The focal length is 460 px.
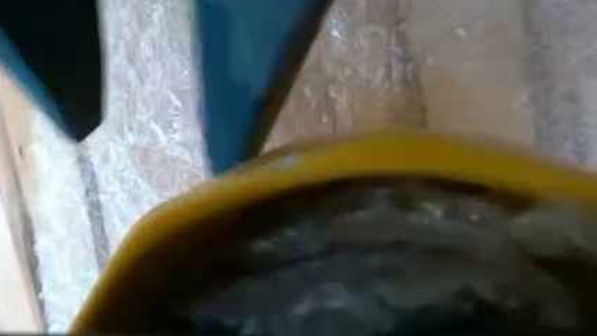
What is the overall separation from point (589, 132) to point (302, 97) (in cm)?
7.1

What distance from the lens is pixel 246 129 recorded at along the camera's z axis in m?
0.07

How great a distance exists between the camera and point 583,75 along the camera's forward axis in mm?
115

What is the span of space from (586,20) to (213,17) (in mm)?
99

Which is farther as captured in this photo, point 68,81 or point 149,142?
point 149,142

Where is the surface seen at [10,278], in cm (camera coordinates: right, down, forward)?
(-10.3, 4.0, 15.6)

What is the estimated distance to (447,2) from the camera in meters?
0.12

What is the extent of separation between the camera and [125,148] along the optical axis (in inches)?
5.44

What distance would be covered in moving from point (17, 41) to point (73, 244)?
94 millimetres

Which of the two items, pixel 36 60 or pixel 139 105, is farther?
pixel 139 105

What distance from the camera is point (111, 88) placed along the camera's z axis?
0.14m

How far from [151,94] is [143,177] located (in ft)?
0.09

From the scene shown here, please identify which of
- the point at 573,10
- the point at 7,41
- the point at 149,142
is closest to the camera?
the point at 7,41

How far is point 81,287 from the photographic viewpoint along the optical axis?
15.1cm

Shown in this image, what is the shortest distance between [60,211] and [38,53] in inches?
3.37

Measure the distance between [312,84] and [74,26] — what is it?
63 millimetres

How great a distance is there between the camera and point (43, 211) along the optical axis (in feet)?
0.48

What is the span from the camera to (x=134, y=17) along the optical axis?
130mm

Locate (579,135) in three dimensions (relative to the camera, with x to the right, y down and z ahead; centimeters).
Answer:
(6.8, -0.8, 11.8)

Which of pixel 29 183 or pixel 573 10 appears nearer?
pixel 573 10

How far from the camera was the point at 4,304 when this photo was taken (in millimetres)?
159

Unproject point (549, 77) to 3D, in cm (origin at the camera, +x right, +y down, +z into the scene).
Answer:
(6.0, -2.2, 11.6)

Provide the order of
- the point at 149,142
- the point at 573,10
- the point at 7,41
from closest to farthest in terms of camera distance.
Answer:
the point at 7,41 < the point at 573,10 < the point at 149,142
